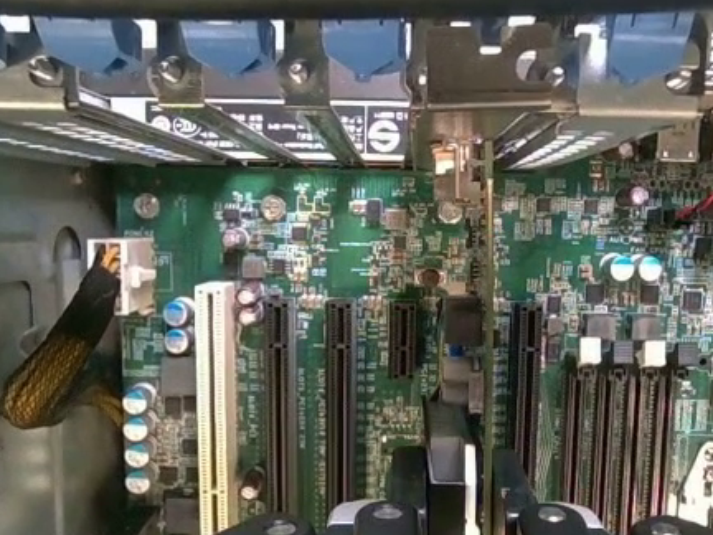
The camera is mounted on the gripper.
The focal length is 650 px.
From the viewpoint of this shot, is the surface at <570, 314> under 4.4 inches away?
no
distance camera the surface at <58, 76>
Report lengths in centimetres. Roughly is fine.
11
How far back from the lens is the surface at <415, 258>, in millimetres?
216
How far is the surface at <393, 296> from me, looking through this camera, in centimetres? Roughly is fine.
22
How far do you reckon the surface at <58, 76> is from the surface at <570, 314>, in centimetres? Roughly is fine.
17
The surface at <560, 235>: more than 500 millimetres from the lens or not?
no
